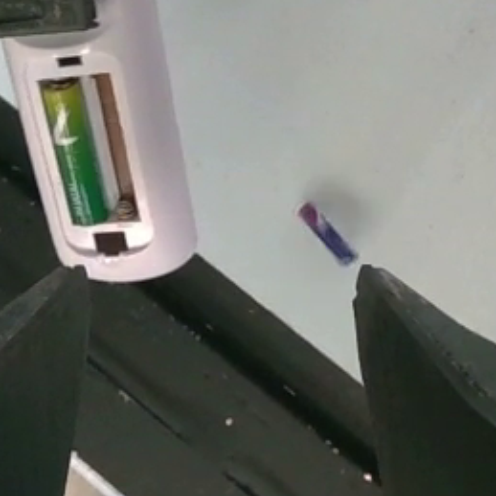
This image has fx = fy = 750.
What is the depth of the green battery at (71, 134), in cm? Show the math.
Physical size: about 4.5 cm
Endpoints: (59, 81), (92, 224)
Apparent size = sqrt((92 - 59)^2 + (224 - 81)^2) = 147 px
Depth = focal length * physical size / apparent size = 750 * 4.5 / 147 = 23.0 cm
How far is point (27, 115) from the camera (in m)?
0.221
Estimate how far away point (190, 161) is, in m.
0.458
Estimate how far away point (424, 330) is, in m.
0.103
